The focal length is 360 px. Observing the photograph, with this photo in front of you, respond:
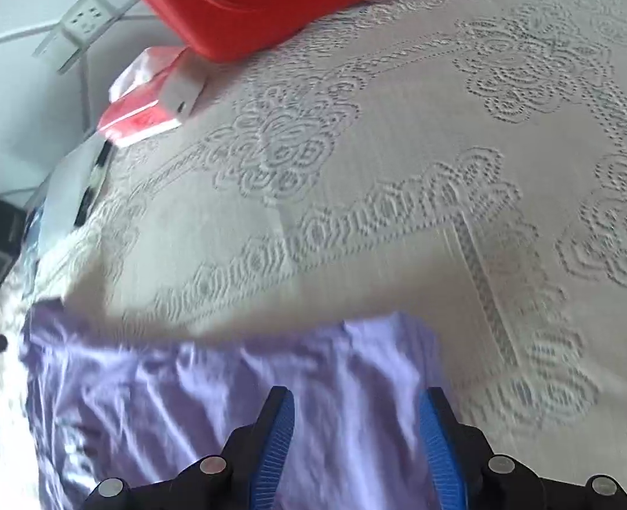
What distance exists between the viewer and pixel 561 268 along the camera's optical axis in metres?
0.16

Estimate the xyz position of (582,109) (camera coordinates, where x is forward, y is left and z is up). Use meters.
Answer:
(0.181, -0.179, 0.110)

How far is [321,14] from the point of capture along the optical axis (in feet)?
0.98

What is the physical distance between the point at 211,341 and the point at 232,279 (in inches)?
1.80

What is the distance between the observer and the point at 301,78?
0.967 ft

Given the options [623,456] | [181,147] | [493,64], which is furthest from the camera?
[181,147]

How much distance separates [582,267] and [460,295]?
0.07m

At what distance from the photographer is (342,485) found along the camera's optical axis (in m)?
0.17

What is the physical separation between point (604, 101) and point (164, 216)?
1.220 ft

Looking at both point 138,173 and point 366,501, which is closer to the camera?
point 366,501

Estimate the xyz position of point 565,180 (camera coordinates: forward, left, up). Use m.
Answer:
(0.174, -0.149, 0.051)

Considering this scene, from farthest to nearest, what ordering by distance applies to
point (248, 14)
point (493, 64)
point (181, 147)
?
point (181, 147), point (248, 14), point (493, 64)

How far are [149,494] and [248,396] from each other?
150mm

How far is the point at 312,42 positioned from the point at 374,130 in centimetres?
14.8

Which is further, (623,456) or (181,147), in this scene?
(181,147)

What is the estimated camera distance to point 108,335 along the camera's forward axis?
11.74 inches

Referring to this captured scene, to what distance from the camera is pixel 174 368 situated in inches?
9.48

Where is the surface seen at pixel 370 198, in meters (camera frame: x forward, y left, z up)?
(0.224, -0.036, 0.036)

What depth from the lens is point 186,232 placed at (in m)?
0.29

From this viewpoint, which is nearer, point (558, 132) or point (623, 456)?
point (623, 456)

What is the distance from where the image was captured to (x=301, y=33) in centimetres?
32.3

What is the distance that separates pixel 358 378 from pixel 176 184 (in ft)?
0.80

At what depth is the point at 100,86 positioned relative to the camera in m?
0.56
